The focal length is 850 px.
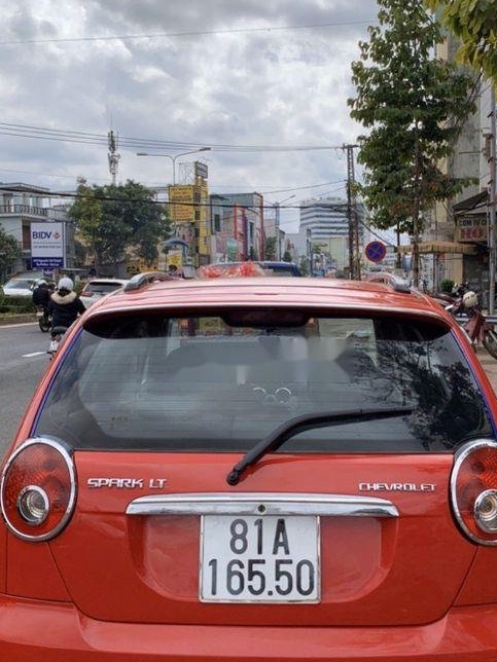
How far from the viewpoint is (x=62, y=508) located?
2.17 metres

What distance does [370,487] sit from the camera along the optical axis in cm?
212

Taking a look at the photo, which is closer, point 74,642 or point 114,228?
point 74,642

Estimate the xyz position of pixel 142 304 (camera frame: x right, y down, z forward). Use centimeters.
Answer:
(-31, -8, 252)

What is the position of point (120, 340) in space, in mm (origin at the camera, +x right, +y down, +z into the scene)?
(-382, 30, 2552)

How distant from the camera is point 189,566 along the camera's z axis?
2.11 m

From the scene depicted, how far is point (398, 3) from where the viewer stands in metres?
21.7

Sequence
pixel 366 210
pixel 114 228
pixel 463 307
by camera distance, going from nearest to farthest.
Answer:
pixel 463 307 → pixel 366 210 → pixel 114 228

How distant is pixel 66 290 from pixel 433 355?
1383cm

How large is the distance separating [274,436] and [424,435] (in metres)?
0.41

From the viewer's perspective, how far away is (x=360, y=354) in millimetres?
2480

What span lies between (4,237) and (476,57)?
6285 cm

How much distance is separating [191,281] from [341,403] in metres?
0.98

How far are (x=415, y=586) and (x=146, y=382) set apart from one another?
0.93m

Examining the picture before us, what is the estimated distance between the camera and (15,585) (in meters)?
2.18

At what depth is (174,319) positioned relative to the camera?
98.6 inches

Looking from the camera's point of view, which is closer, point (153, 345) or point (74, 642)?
point (74, 642)

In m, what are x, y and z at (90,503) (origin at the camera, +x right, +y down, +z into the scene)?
(-0.40, 0.44, 2.16)

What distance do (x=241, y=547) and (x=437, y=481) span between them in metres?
0.52

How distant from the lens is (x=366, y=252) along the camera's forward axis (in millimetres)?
25869

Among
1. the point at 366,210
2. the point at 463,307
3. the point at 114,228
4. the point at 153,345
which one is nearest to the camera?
the point at 153,345

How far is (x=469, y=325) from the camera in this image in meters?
14.9

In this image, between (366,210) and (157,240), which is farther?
(157,240)
